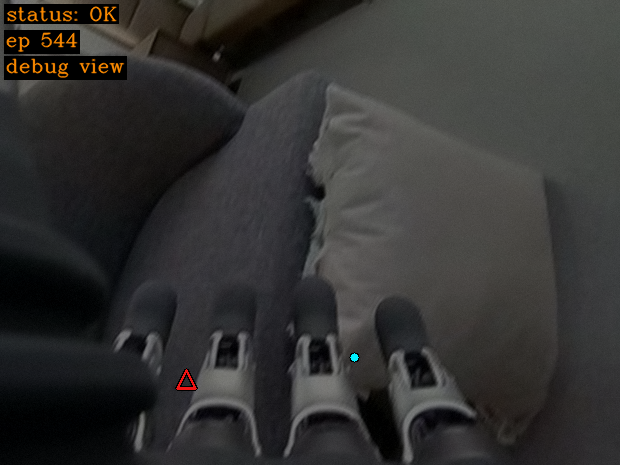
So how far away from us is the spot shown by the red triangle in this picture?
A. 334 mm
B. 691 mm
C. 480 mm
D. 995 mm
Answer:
B
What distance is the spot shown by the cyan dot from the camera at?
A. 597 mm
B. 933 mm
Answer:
A
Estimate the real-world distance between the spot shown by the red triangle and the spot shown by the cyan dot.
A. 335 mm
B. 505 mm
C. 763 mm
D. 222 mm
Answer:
D
